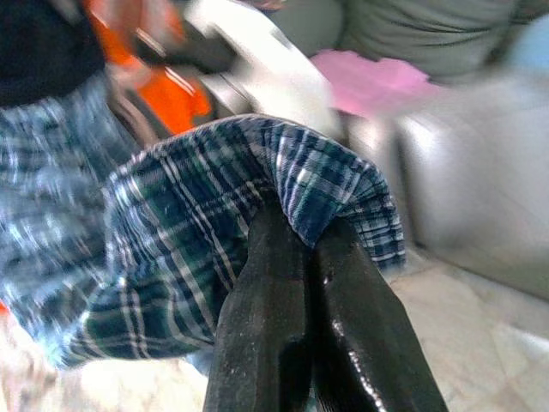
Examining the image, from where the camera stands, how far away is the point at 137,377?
773 millimetres

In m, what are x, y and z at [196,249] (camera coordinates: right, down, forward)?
(-0.023, 0.013, 0.100)

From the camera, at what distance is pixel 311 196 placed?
0.270ft

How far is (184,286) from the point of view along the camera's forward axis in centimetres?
9.8

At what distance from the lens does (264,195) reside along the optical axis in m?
0.098

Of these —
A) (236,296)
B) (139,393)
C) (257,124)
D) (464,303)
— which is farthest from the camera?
(464,303)

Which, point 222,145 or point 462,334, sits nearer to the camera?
point 222,145

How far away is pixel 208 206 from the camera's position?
9.9 cm

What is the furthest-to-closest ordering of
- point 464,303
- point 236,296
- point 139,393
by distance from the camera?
point 464,303 → point 139,393 → point 236,296

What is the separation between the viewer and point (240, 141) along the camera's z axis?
90mm

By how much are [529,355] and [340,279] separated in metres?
1.090

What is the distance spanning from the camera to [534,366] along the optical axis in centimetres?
85.2

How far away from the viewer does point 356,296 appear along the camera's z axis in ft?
0.194

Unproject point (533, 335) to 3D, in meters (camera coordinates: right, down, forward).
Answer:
(0.684, 0.346, 0.906)

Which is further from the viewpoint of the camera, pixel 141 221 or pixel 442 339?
pixel 442 339

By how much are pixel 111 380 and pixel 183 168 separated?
2.809ft

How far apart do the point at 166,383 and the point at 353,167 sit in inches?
33.34

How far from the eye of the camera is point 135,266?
100mm

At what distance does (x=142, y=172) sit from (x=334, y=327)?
68mm

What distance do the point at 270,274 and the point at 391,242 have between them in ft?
0.141

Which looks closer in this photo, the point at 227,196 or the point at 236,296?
the point at 236,296

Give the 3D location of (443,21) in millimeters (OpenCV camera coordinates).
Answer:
(483, -531, 985)

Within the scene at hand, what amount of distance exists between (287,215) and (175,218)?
3.5 centimetres
